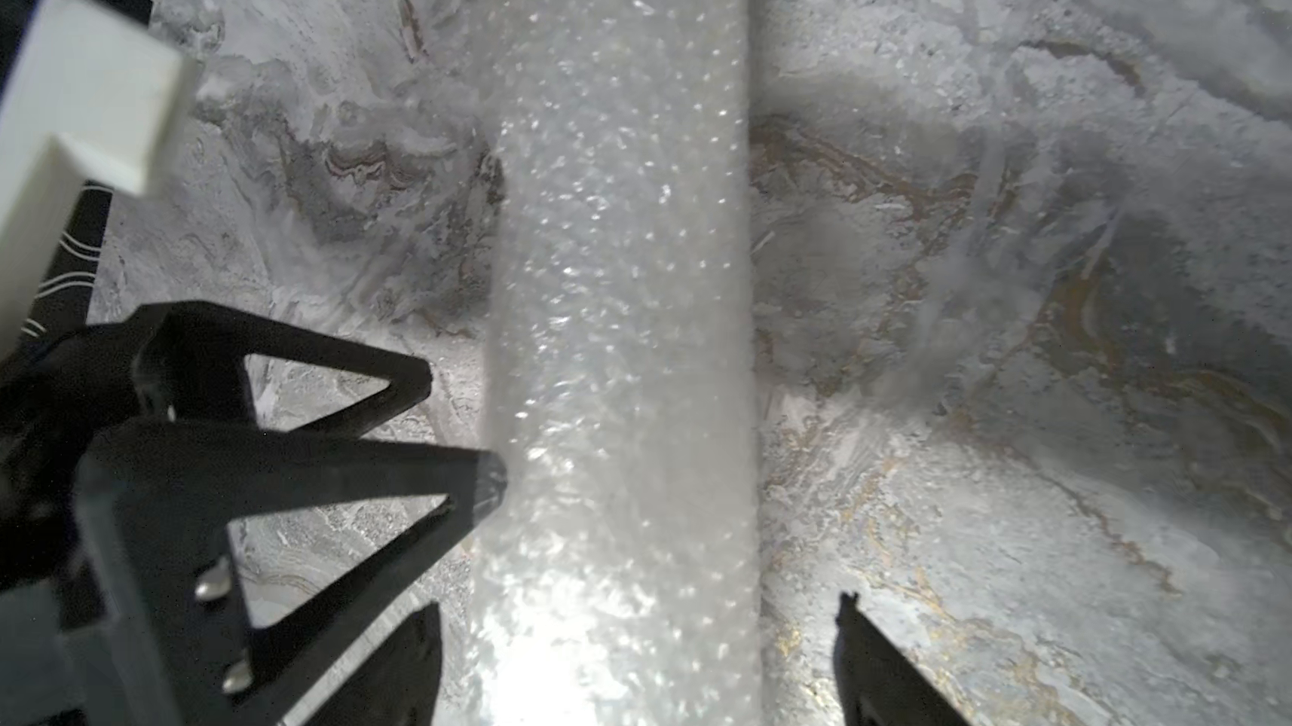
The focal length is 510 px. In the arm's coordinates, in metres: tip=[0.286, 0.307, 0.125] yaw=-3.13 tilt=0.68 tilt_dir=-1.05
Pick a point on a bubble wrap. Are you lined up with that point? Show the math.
Bubble wrap: at (616, 266)
Where the gripper would land, going straight down: (755, 528)
Offset right in the picture ≈ -0.028 m
Offset up in the picture ≈ 0.084 m
Picture right, in the arm's axes = (cos(yaw), sin(yaw)) = (cos(-3.13), sin(-3.13)) = (-1.000, -0.012)
Picture up, in the arm's axes = (-sin(yaw), cos(yaw)) = (0.012, -1.000)
Move = offset right × picture right + offset up × picture up = -0.028 × (-1.000, -0.012) + 0.084 × (0.012, -1.000) = (0.029, -0.084) m
Goal = tip + move = (0.286, 0.307) + (0.029, -0.084) = (0.315, 0.223) m
Distance to move = √(0.029² + (-0.084)²) = 0.089 m
Lined up (within 0.02 m)? 0.089 ≥ 0.02, so no
